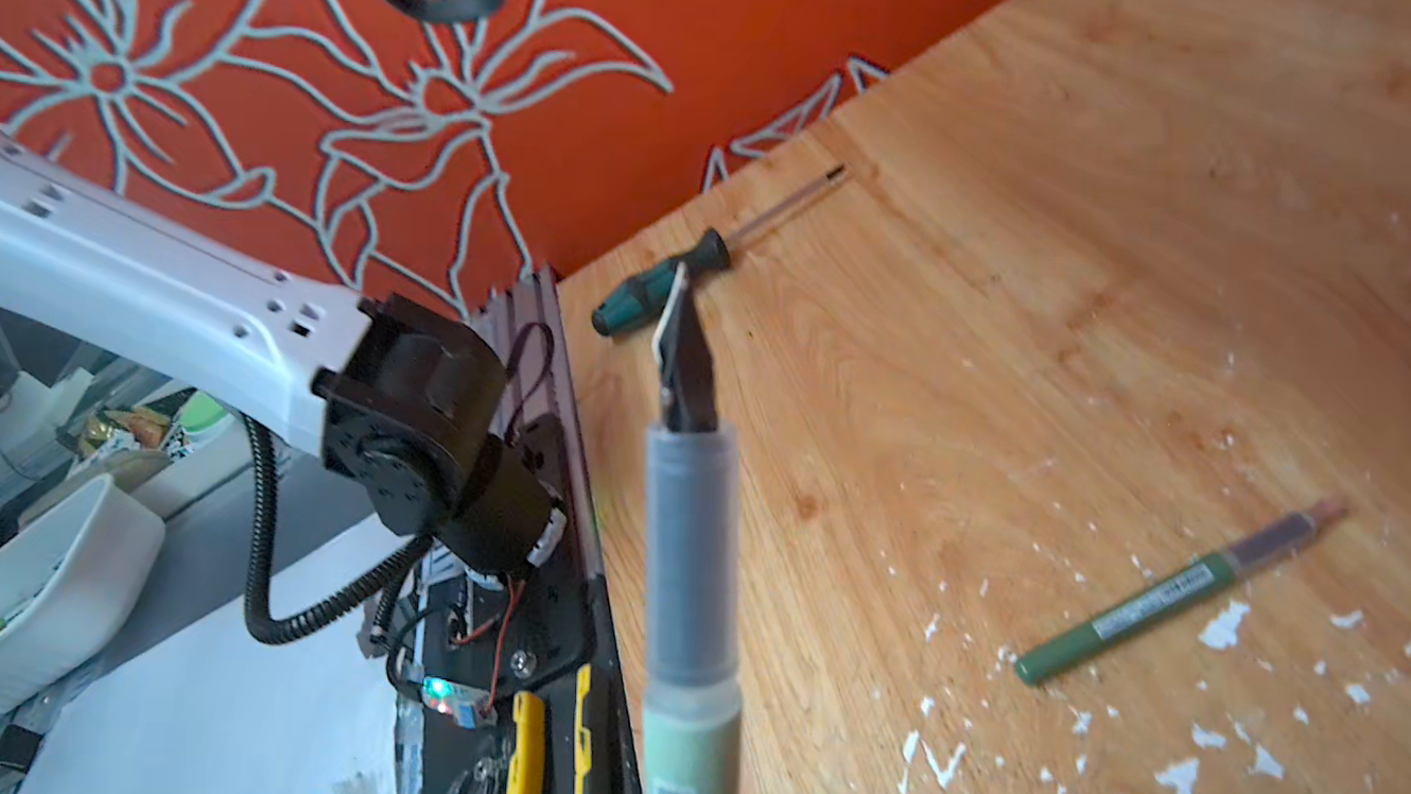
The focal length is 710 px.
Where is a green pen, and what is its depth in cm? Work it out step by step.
Location: (1222, 568)
Endpoints: (1018, 673), (1345, 504)
Size in pixels = √((1345 - 1018)² + (673 - 504)²) = 368 px
Real size ≈ 12.7 cm
Depth = focal length × real size / size in pixels = 710 × 12.7 / 368 = 24.5 cm
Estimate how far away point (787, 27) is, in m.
0.597
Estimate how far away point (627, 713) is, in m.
0.342
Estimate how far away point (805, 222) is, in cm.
51.9
